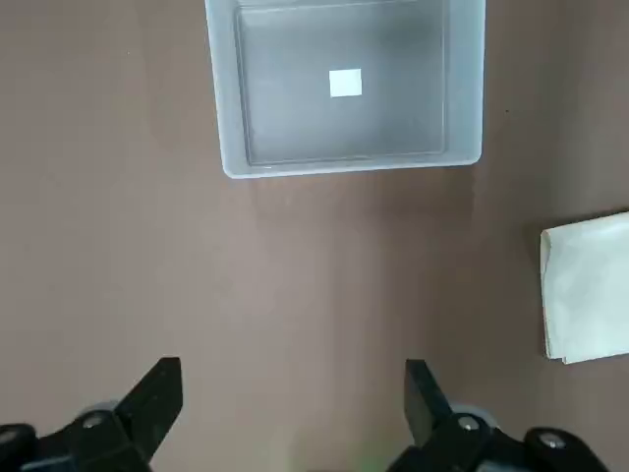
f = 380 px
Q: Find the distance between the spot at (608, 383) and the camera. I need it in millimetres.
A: 633 mm
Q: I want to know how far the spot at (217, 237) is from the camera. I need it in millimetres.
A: 594 mm
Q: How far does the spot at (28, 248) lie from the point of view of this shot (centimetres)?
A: 60.1 cm
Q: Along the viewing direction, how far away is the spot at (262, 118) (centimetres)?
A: 55.9 cm
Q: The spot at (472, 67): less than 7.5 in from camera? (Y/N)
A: N
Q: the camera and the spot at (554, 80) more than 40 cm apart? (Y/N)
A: Y
